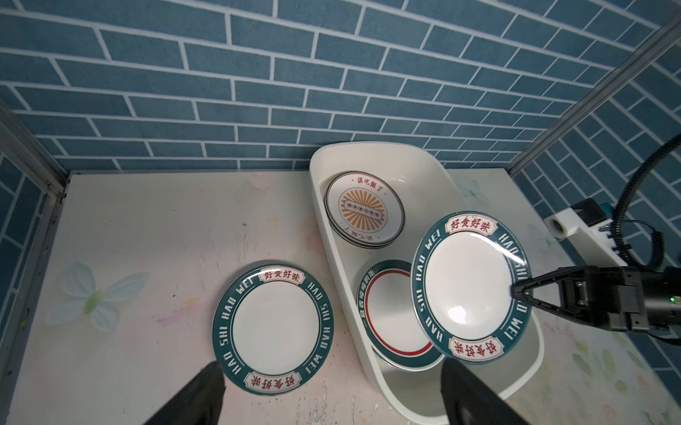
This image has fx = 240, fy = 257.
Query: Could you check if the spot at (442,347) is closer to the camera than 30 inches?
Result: yes
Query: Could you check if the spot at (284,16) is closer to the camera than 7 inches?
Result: no
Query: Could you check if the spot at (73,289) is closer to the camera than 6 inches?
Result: no
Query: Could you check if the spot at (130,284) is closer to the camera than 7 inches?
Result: no
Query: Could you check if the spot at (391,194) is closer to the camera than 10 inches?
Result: no
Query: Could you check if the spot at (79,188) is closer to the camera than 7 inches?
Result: no
